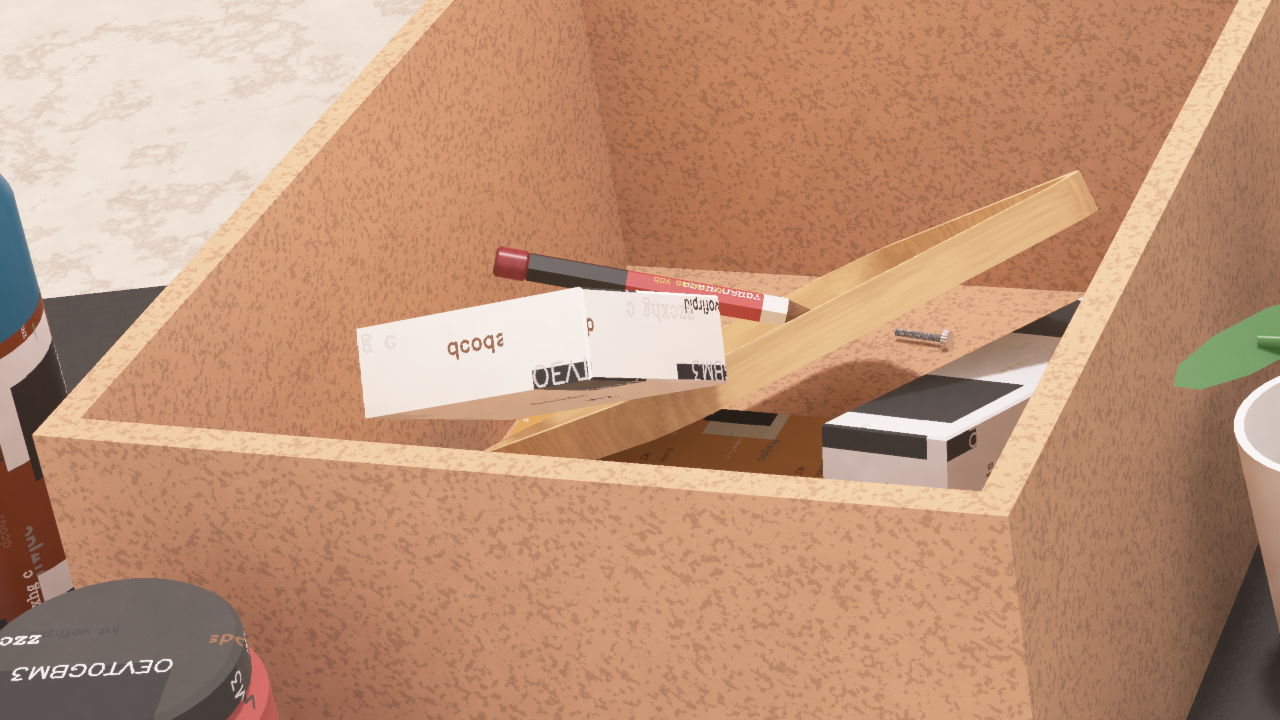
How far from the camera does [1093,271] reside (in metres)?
1.40

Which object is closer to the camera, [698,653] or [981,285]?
[698,653]

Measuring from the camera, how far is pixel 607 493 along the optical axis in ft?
3.36

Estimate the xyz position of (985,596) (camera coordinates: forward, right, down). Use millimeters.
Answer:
(994, 93, 63)

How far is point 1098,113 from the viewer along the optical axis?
135.9cm

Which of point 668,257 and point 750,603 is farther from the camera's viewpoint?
point 668,257

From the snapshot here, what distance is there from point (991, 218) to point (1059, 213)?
2.6 cm

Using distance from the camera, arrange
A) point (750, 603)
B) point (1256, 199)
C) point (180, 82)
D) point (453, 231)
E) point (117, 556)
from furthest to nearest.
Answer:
1. point (180, 82)
2. point (453, 231)
3. point (1256, 199)
4. point (117, 556)
5. point (750, 603)

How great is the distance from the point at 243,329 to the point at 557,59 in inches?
10.05

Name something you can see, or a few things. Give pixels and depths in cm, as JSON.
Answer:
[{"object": "pencil", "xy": [623, 279], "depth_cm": 126.6}, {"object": "bolt", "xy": [942, 338], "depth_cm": 137.8}]

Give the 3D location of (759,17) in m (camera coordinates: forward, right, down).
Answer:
(1.390, 0.045, -0.129)

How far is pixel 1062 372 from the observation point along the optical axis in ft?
3.40

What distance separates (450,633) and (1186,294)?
0.25 metres

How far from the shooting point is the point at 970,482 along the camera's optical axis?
1149 millimetres

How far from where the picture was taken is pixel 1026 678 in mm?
1004

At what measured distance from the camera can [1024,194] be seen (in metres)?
1.25

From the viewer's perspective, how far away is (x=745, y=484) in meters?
1.01

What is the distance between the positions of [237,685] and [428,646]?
0.08m
